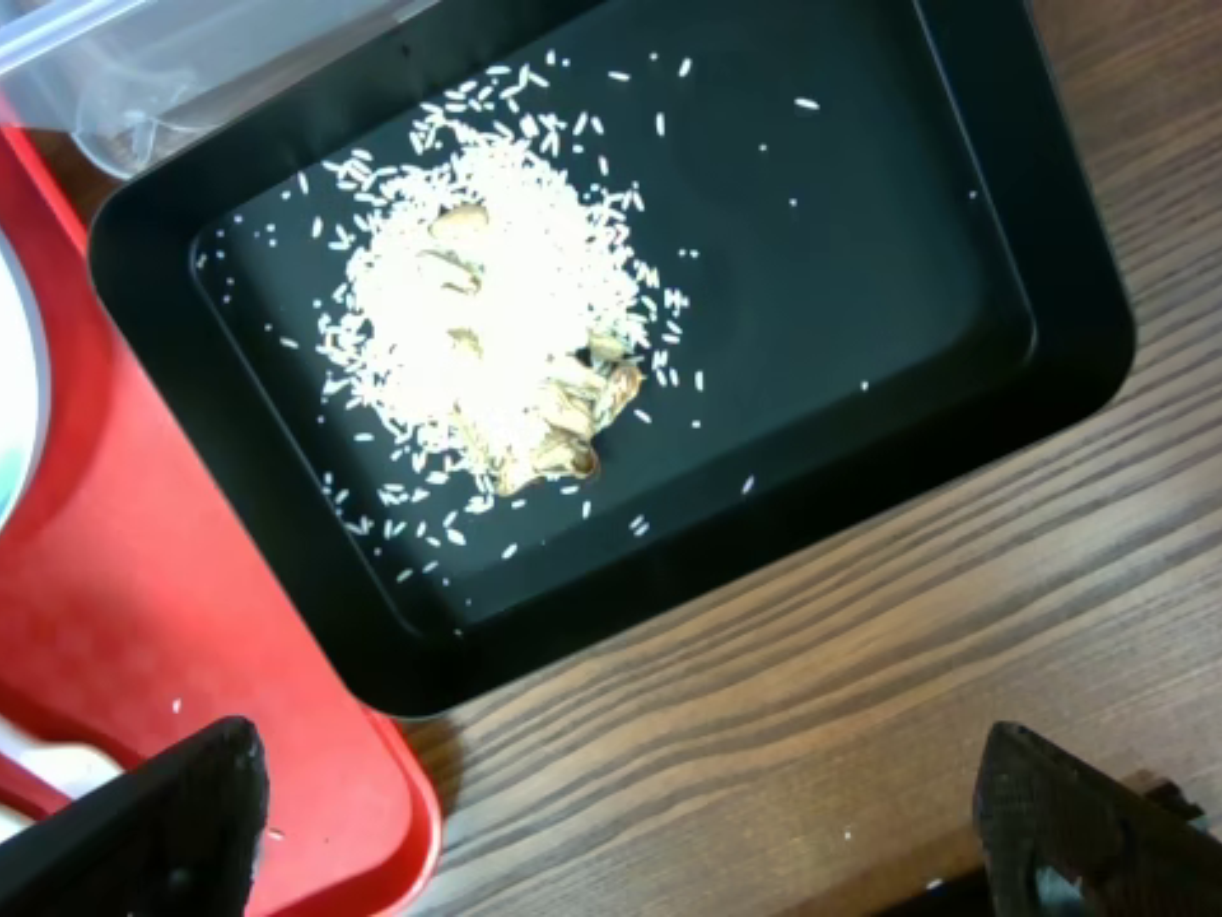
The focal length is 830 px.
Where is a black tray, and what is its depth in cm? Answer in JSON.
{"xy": [907, 322], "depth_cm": 27.6}
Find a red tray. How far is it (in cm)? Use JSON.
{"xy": [120, 632], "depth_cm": 30.5}
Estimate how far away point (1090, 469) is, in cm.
29.0
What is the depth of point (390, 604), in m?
0.301
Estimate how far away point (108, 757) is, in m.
0.318
